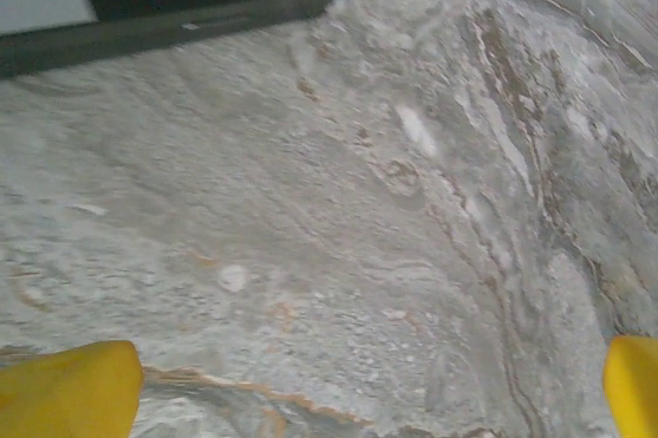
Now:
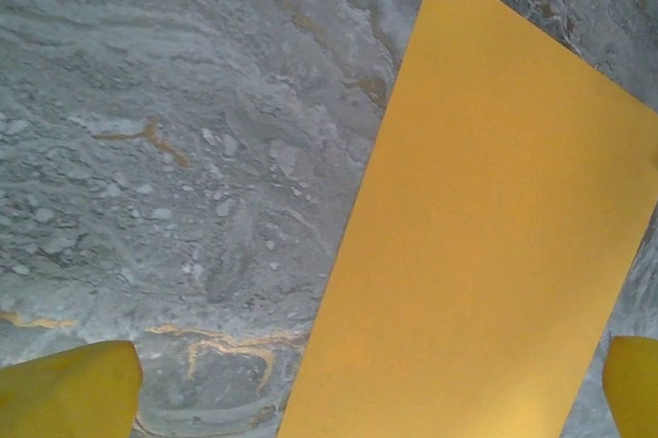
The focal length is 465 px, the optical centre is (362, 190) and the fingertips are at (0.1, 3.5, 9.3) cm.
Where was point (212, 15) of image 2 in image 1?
[431, 258]
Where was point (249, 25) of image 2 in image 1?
[444, 260]
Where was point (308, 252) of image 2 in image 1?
[467, 379]
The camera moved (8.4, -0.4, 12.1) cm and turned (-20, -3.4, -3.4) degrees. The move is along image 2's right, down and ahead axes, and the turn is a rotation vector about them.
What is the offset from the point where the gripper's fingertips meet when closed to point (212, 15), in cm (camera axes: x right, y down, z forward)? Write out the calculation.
Match in image 1: (431, 258)
Lens distortion: small
With the camera's turn undone = (431, 258) rotated by (20, 3.4, 3.4) degrees = (461, 99)
Parallax in x = 461 - 212 = 249 px
Pixels from centre = 461 - 362 = 99 px
Depth = (focal length * move right - pixels from centre * move ahead) / parallax = (465 * 8.4 - 99 * 12.1) / 249 = (3906 - 1197.9) / 249 = 2708.1 / 249 = 10.9 cm
Right of the camera = (x - centre x) * depth / focal length = (212 - 362) * 10.9 / 465 = -3.5 cm
Down from the camera = (y - centre y) * depth / focal length = (15 - 190) * 10.9 / 465 = -4.1 cm
From the fingertips = (right, down, depth) - fingertips = (-3.5, -4.1, 10.9) - (0.1, 3.5, 9.3) = (-3.6, -7.6, 1.6) cm
Between the fingers? no
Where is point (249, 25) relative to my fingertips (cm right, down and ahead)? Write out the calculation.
Match in image 1: (444, 260)
Lens distortion: small
With the camera's turn undone = (444, 260) rotated by (20, 3.4, 3.4) degrees = (474, 102)
Parallax in x = 474 - 249 = 225 px
Pixels from centre = 474 - 362 = 112 px
Depth = (focal length * move right - pixels from centre * move ahead) / parallax = (465 * 8.4 - 112 * 12.1) / 225 = (3906 - 1355.2) / 225 = 2550.8 / 225 = 11.3 cm
Right of the camera = (x - centre x) * depth / focal length = (249 - 362) * 11.3 / 465 = -2.7 cm
Down from the camera = (y - centre y) * depth / focal length = (25 - 190) * 11.3 / 465 = -4.0 cm
From the fingertips = (right, down, depth) - fingertips = (-2.7, -4.0, 11.3) - (0.1, 3.5, 9.3) = (-2.8, -7.5, 2.0) cm
Between the fingers? no
